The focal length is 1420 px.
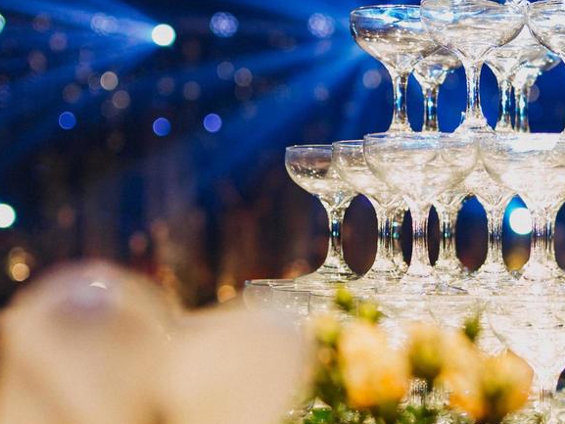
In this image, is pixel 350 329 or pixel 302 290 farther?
pixel 302 290

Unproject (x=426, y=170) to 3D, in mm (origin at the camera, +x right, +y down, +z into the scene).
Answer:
(119, -34, 1172)

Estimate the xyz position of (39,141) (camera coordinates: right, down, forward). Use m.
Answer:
(-0.95, -0.28, 5.78)

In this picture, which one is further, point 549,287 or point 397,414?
point 549,287

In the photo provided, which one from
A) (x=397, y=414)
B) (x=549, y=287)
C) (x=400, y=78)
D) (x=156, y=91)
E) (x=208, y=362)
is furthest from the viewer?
(x=156, y=91)

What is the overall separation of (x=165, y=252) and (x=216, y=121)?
0.60 metres

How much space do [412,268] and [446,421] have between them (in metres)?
0.28

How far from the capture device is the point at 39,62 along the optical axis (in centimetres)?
585

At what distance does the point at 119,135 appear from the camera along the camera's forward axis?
18.9 ft

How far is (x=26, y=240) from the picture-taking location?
18.2 ft

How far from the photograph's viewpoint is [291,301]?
123 centimetres

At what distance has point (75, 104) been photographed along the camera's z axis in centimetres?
582

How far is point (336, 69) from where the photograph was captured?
19.1 feet

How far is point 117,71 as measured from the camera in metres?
5.89

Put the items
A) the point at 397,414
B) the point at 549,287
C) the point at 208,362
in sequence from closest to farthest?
the point at 208,362
the point at 397,414
the point at 549,287

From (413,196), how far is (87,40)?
16.0 feet

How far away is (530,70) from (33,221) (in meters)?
4.30

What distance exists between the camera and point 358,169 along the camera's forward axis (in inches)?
50.0

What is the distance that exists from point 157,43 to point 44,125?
1.87ft

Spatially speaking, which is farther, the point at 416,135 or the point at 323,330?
the point at 416,135

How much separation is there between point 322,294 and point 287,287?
0.35 ft

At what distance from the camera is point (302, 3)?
19.2 ft

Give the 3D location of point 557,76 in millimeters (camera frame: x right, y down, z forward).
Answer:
(1109, -548, 5689)
